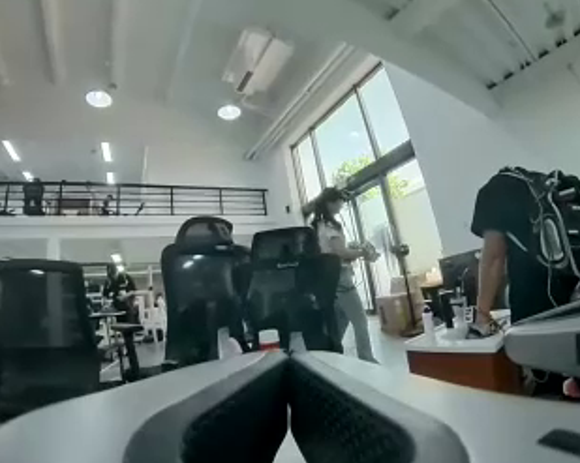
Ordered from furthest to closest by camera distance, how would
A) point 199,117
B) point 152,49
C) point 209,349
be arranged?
point 199,117, point 152,49, point 209,349

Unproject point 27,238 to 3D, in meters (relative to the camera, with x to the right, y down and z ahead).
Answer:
(-4.836, 0.231, 4.103)

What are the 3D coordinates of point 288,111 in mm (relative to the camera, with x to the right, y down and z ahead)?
(-27, -2265, 5056)

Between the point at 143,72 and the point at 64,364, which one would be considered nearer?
the point at 64,364

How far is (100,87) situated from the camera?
4.66 m

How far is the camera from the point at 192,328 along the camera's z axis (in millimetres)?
1162

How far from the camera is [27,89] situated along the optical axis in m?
3.85

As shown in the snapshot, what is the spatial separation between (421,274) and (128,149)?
5815mm

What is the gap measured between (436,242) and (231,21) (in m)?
4.66

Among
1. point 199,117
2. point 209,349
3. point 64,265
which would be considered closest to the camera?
point 64,265

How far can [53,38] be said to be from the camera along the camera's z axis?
3.29 metres

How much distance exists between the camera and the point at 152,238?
5.17 meters

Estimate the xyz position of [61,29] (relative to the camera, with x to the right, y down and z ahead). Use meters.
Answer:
(-3.878, -3.369, 3.271)

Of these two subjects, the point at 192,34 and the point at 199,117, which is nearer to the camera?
the point at 192,34

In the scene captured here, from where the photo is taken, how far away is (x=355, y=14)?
157.9cm

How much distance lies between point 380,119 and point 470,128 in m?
1.57

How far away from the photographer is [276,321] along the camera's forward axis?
4.611 ft

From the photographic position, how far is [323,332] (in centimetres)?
143.2

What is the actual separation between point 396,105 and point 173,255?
4.09m

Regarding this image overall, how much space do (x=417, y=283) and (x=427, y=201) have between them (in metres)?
1.18

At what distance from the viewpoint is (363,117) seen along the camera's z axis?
176.89 inches

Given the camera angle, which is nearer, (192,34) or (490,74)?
(490,74)

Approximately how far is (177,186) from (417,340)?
17.370 feet
